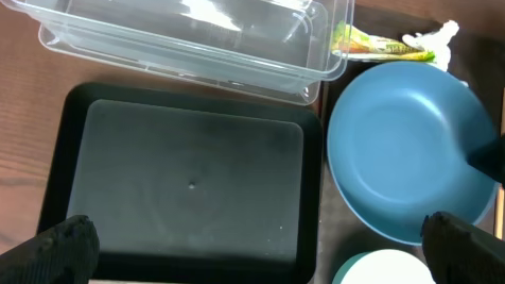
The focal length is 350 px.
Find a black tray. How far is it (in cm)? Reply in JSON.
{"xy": [187, 171], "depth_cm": 38.3}
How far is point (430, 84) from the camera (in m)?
0.42
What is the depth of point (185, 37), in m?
0.41
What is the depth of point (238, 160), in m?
0.40
